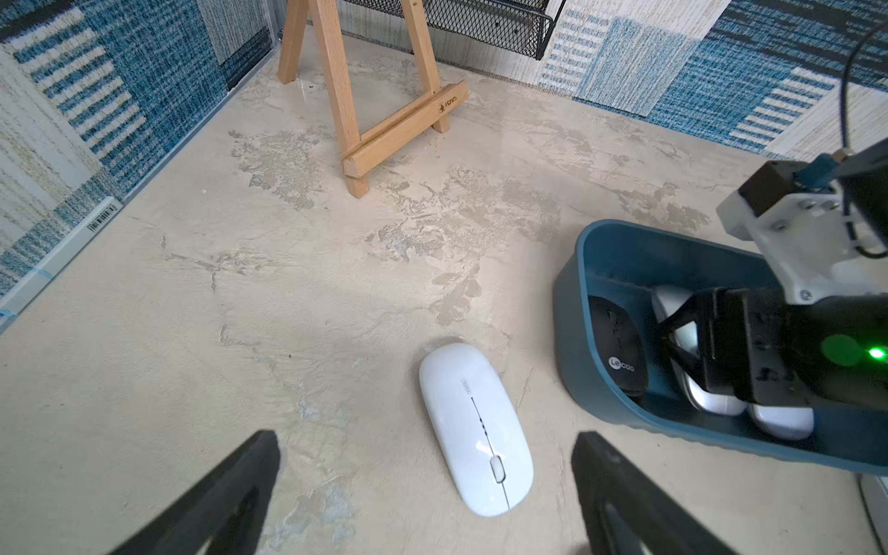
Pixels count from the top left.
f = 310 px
Along the tool axis, the loose white mouse @ <476, 427> sits beyond the tool tip by 79 millimetres.
To line the gripper up with the loose white mouse @ <476, 427>, it needs to move 32 millimetres to the right.
